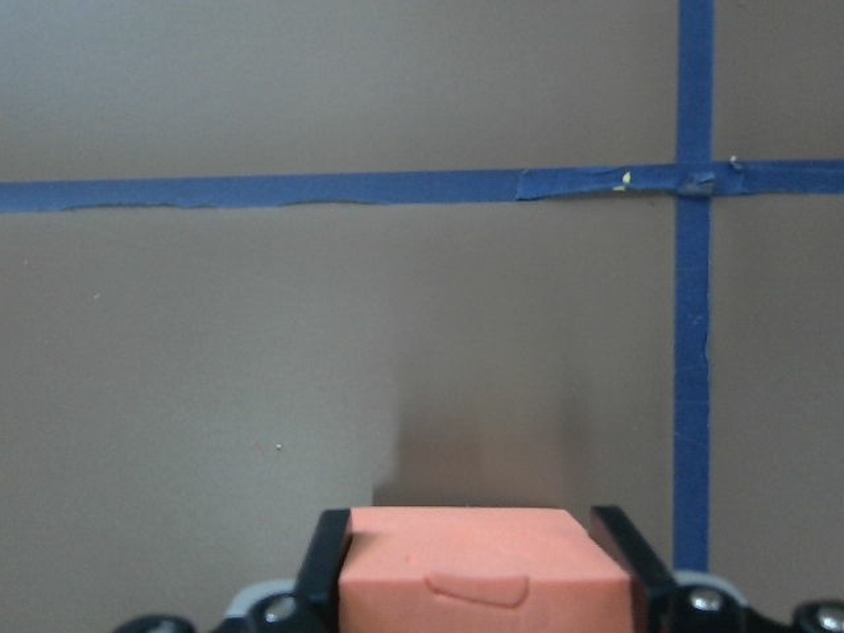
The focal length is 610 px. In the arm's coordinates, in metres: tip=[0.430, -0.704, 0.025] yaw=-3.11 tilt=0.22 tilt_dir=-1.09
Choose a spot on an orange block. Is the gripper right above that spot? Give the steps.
Orange block: at (426, 570)
Where the gripper would land: (470, 539)
Offset right in the picture ≈ -0.008 m
Offset up in the picture ≈ 0.003 m
Picture right, in the arm's axes = (cos(yaw), sin(yaw)) = (cos(-3.11), sin(-3.11)) = (-1.000, -0.032)
Picture up, in the arm's axes = (-sin(yaw), cos(yaw)) = (0.032, -1.000)
Move = offset right × picture right + offset up × picture up = -0.008 × (-1.000, -0.032) + 0.003 × (0.032, -1.000) = (0.008, -0.003) m
Target = tip + move = (0.430, -0.704) + (0.008, -0.003) = (0.438, -0.707) m
Distance to move = √(0.008² + (-0.003)²) = 0.009 m
Lined up (within 0.02 m)? 0.009 < 0.02, so yes
